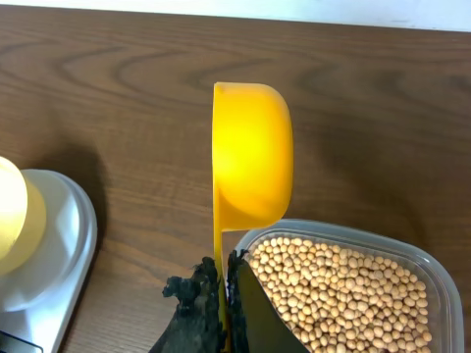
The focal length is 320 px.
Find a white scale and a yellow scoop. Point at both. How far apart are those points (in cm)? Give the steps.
White scale: pixel (13, 309), depth ~ 29.7 cm
Yellow scoop: pixel (252, 135), depth ~ 10.0 cm
Gap in the image plane ~ 24.5 cm
Depth gap = 29.7 - 10.0 = 19.7 cm
Distance = sqrt(gap in the image plane**2 + depth gap**2) = sqrt(24.5**2 + 19.7**2) = 31.4 cm
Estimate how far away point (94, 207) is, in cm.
35.5
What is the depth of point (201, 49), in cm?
41.3
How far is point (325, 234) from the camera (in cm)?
25.0
